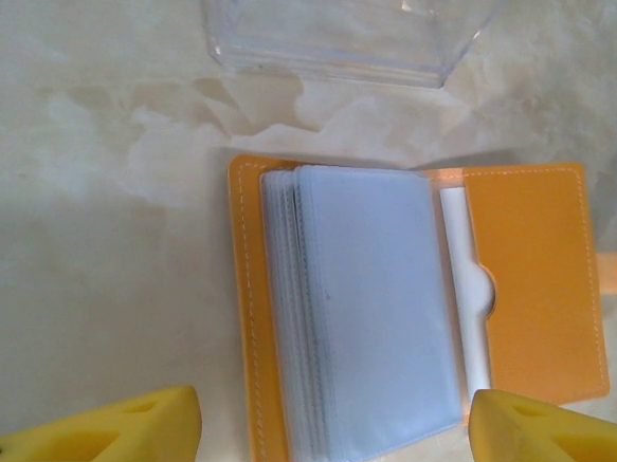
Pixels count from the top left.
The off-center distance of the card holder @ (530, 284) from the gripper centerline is 8.2 centimeters to the right.
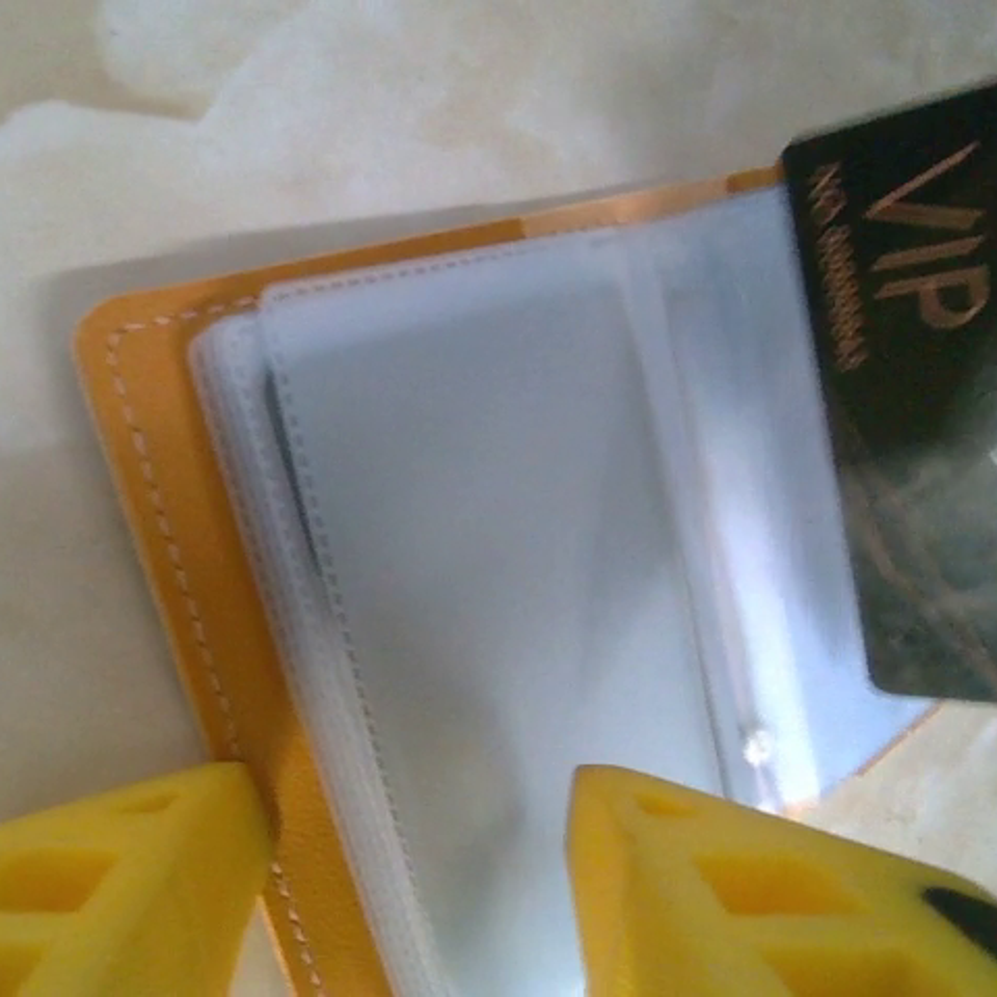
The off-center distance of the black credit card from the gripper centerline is 7.0 centimeters to the right.
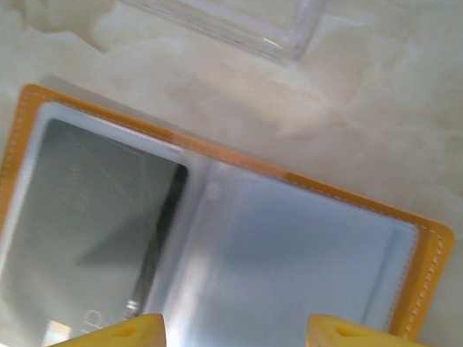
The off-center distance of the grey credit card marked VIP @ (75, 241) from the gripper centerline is 5.6 centimeters to the left.
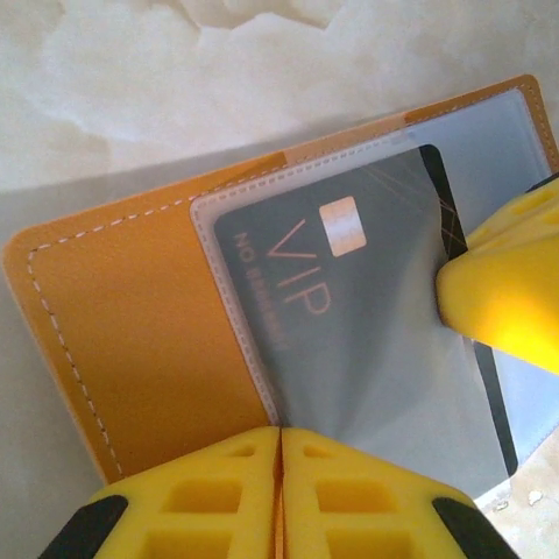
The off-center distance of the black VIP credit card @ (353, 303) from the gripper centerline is 1.6 centimeters to the right.
